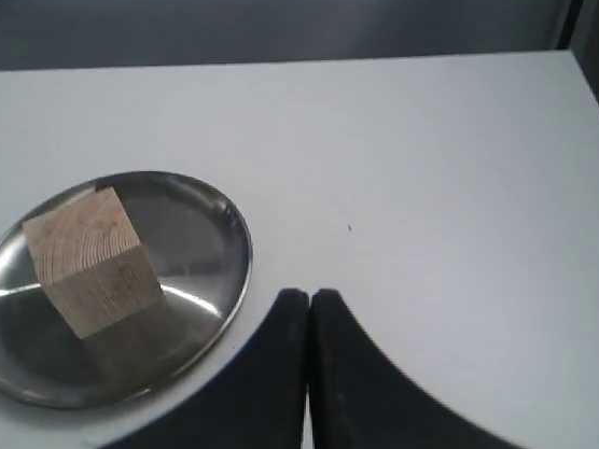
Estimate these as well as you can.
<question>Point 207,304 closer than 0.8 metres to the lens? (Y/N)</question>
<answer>Y.</answer>
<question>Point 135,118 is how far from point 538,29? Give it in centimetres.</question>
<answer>87.1</answer>
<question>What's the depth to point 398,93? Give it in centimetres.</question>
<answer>68.1</answer>
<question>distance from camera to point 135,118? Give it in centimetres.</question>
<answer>68.1</answer>
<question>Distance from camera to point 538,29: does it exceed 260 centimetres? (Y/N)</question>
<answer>N.</answer>
